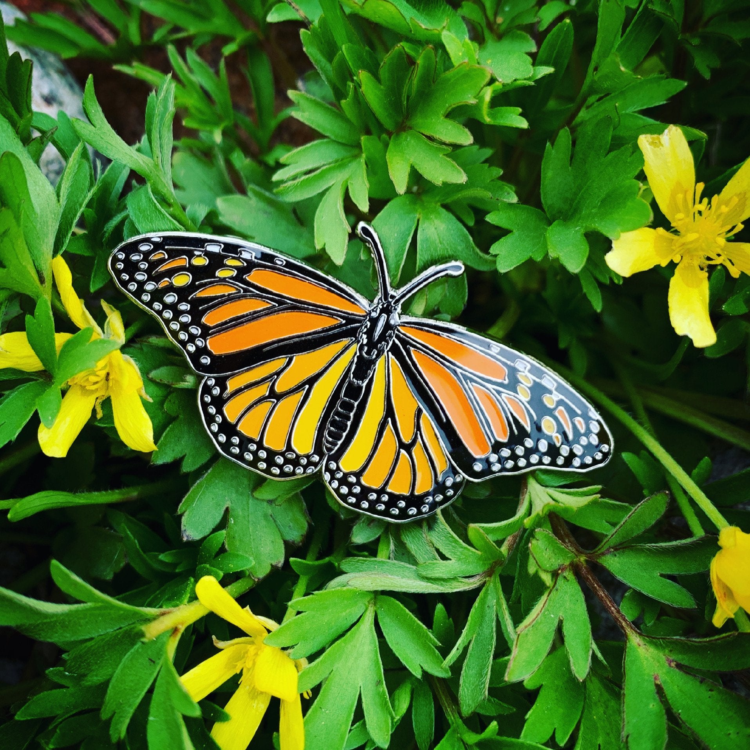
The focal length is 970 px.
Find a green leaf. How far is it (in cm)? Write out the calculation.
Pixel: (240, 515)
Edge pixels: (199, 479), (281, 564)
Span in the image = √((281 - 199)² + (564 - 479)²) = 118 px
Real span ≈ 1.2 cm
Depth = focal length · real span / span in the image = 970 · 1.2 / 118 = 9.9 cm
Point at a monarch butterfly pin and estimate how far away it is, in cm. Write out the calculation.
Pixel: (349, 377)
Edge pixels: (109, 268), (593, 467)
Span in the image = √((593 - 109)² + (467 - 268)²) = 523 px
Real span ≈ 5.3 cm
Depth = focal length · real span / span in the image = 970 · 5.3 / 523 = 9.8 cm
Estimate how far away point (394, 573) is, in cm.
9.4
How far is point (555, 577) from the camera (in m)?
0.094
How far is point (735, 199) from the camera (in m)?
0.100
